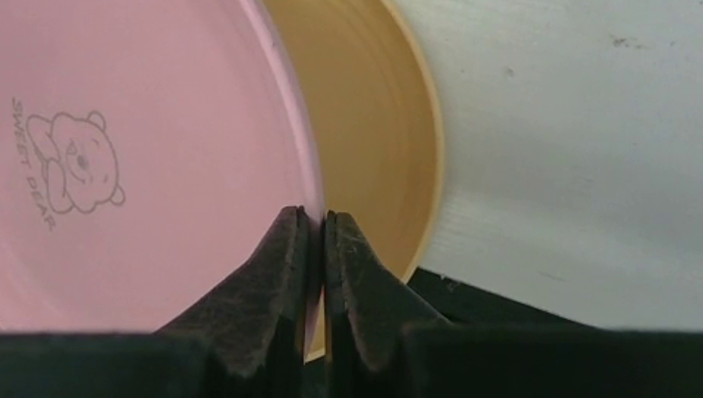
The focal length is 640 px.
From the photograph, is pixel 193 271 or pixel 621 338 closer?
pixel 621 338

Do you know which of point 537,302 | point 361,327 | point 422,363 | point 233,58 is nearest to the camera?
point 422,363

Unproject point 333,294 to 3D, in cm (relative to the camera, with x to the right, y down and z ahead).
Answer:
(-0.3, 1.4, 9.7)

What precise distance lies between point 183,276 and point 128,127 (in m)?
0.046

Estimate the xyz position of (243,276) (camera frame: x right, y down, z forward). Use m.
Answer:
(-0.017, 0.012, 0.100)

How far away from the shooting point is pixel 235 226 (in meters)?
0.172

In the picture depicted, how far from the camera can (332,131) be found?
28.1 cm

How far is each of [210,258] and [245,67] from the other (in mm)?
57

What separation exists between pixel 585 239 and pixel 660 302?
40mm

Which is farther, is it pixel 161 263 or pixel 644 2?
pixel 644 2

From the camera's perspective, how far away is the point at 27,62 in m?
0.190

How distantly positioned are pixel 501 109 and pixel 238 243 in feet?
0.471

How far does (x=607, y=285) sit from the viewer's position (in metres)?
0.277

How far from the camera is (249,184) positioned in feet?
0.540

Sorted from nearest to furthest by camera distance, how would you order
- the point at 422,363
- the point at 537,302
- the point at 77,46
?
the point at 422,363
the point at 77,46
the point at 537,302

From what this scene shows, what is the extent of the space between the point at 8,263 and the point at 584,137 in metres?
0.227

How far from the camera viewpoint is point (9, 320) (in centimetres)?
22.6

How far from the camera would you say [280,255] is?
0.110 meters

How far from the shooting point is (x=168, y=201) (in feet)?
0.599

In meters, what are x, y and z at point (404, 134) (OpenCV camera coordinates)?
(0.022, -0.027, 0.266)

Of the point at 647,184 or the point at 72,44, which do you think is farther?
the point at 647,184

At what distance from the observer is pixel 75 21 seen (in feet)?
0.572

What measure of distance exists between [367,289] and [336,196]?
0.193 meters
